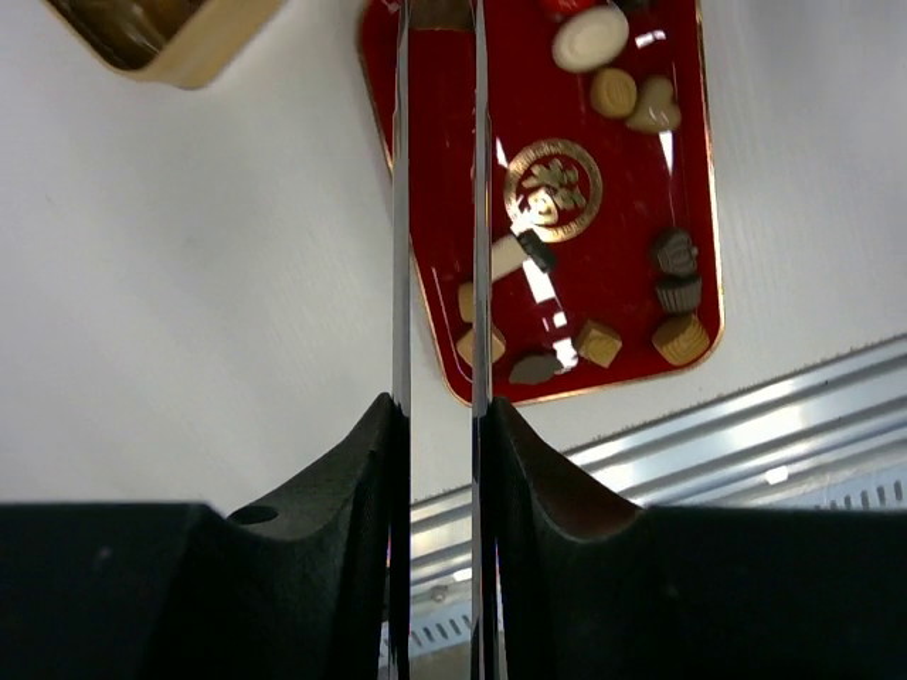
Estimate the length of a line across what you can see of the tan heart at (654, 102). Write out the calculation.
Physical size ≈ 2.8 cm
Edge pixels: (654, 77), (654, 133)
Size in pixels = 133 − 77 = 56 px
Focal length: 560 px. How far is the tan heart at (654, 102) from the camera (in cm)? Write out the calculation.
Depth = focal length × physical size / size in pixels = 560 × 2.8 / 56 = 28.0 cm
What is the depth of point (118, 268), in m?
0.337
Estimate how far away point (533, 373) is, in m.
0.339
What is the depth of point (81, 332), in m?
0.351
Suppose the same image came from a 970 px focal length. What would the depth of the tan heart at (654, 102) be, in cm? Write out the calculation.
Depth = focal length × physical size / size in pixels = 970 × 2.8 / 56 = 48.5 cm
